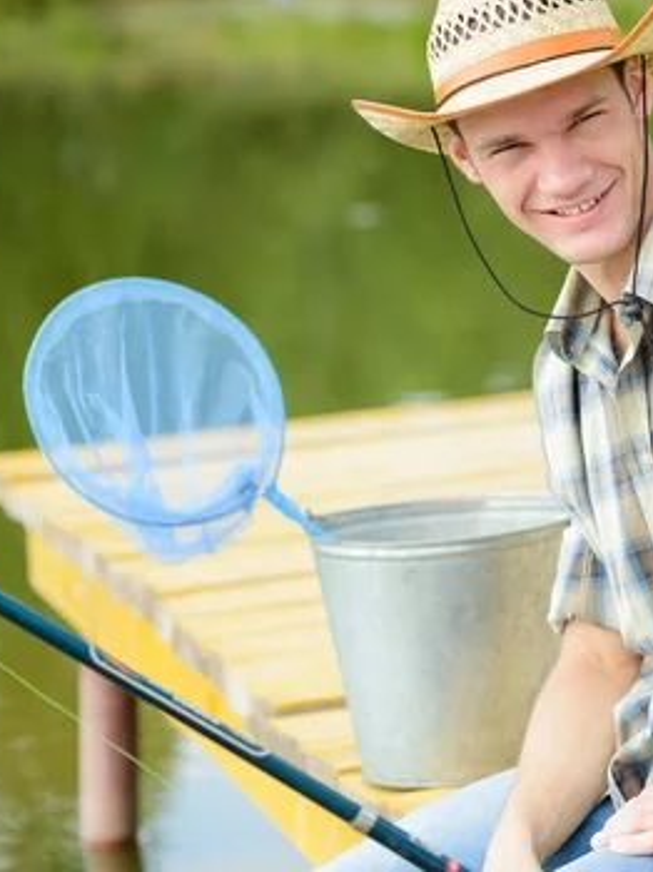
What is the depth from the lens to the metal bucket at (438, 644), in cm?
473.3
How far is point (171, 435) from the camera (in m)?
4.536
